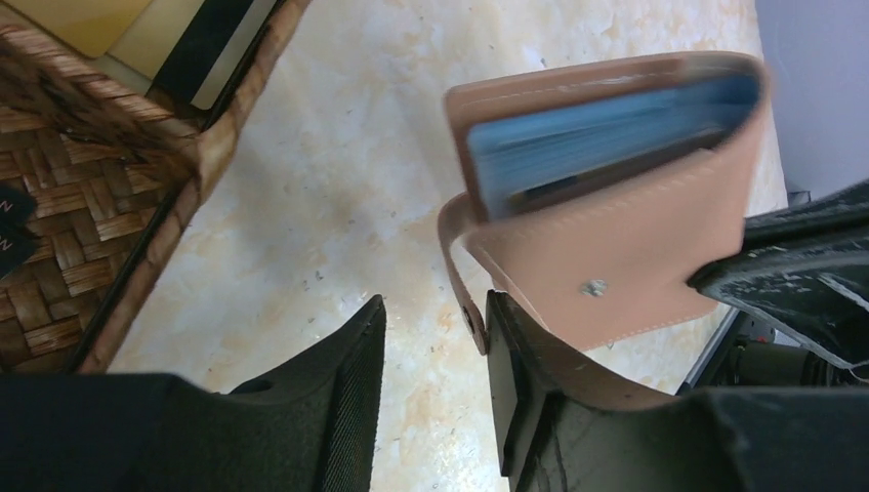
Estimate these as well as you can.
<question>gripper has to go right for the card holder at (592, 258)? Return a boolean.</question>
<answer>true</answer>
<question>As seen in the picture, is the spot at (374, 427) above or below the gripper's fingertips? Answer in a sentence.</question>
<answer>The spot at (374, 427) appears below the gripper's fingertips in the picture.</answer>
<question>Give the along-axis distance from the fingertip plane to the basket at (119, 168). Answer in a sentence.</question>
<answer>The remaining forward travel before the fingers are even with the basket is 3.3 cm.</answer>
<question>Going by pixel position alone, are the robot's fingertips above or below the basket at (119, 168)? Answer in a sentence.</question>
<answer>The robot's fingertips appear below the basket at (119, 168) in the picture.</answer>
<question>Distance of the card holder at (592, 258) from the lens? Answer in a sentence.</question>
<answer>From where the picture was taken, the card holder at (592, 258) is about 12.5 cm away.</answer>
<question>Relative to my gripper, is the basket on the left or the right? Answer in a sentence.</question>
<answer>The basket is positioned to the gripper's left.</answer>
